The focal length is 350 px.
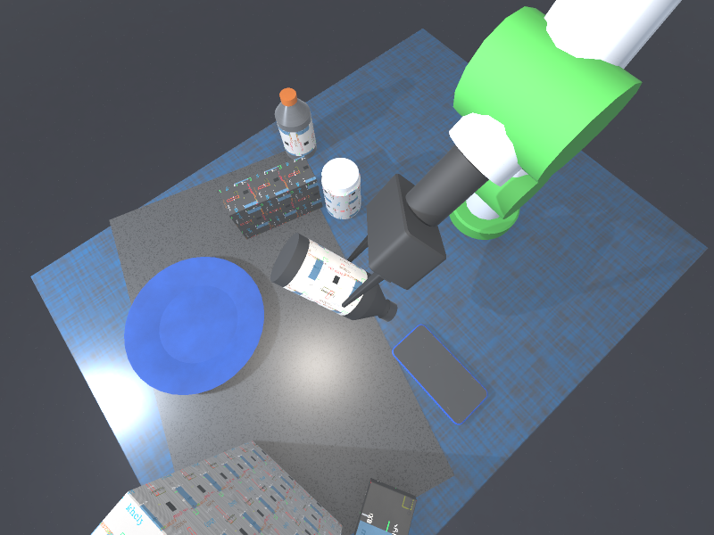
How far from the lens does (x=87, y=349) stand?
2.041 feet

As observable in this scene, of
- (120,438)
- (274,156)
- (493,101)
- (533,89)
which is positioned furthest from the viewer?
(274,156)

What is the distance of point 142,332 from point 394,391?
1.485 ft

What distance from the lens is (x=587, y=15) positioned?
0.257 metres

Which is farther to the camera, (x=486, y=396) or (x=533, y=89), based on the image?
(x=486, y=396)

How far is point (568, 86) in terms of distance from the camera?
0.862ft

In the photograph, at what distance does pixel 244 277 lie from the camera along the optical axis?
64.4 centimetres

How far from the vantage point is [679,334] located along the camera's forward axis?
129.1cm

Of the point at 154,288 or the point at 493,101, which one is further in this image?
the point at 154,288

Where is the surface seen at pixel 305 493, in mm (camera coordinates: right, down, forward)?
(-78, 343, 530)

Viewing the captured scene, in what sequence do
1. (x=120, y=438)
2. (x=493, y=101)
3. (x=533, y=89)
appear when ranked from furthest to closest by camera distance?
(x=120, y=438) > (x=493, y=101) > (x=533, y=89)

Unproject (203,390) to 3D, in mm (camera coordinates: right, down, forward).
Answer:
(-253, 202, 576)

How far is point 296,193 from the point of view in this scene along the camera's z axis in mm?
631

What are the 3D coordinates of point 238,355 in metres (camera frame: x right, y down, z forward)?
(-0.203, 0.151, 0.600)

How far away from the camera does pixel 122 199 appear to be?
1.529 metres

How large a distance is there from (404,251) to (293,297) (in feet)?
1.139

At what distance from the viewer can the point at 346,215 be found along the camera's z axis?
0.683 m

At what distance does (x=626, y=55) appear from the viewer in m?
0.271

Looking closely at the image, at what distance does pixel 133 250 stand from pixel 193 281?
0.488 ft

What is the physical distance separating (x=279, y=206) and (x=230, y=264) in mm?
142

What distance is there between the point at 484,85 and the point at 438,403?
470mm

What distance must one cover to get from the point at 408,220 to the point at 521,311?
391 mm

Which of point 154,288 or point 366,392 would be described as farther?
point 154,288
